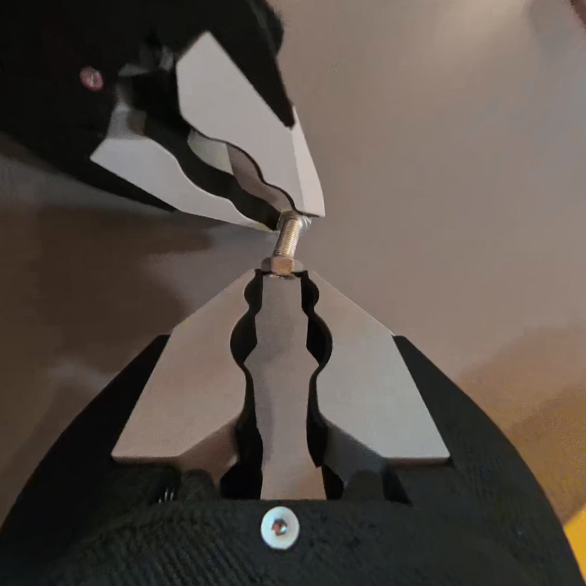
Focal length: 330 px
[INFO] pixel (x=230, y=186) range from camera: 152 mm
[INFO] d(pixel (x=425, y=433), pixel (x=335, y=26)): 261 mm
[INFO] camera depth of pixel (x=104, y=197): 164 mm
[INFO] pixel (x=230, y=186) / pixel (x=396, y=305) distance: 125 mm
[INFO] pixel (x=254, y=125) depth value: 117 mm
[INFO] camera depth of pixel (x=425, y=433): 68 mm
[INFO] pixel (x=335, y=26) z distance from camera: 225 mm
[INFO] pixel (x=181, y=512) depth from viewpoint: 50 mm
